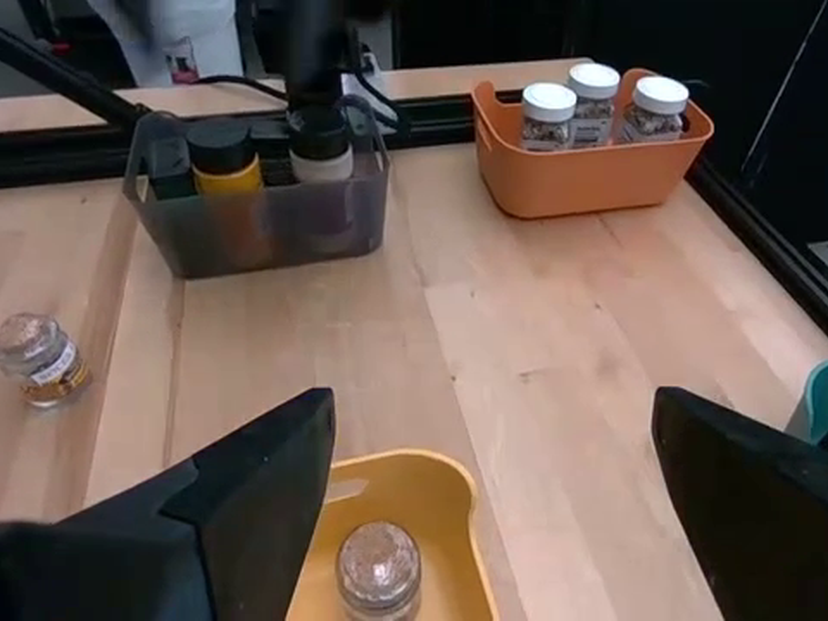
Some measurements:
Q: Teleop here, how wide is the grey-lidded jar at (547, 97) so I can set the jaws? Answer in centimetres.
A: 4.0 cm
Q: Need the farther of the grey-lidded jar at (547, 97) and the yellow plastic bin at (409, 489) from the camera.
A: the grey-lidded jar
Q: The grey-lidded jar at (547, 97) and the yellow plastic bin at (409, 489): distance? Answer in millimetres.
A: 341 mm
